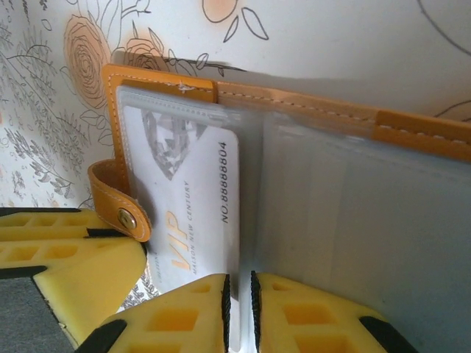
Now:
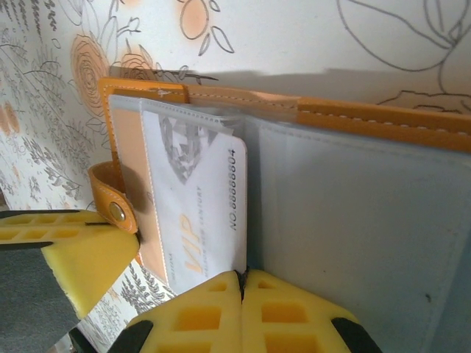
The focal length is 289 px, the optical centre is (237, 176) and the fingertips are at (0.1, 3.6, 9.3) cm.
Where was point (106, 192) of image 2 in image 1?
[113, 196]
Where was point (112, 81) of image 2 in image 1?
[120, 69]
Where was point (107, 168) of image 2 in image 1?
[108, 167]
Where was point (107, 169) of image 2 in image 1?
[108, 168]
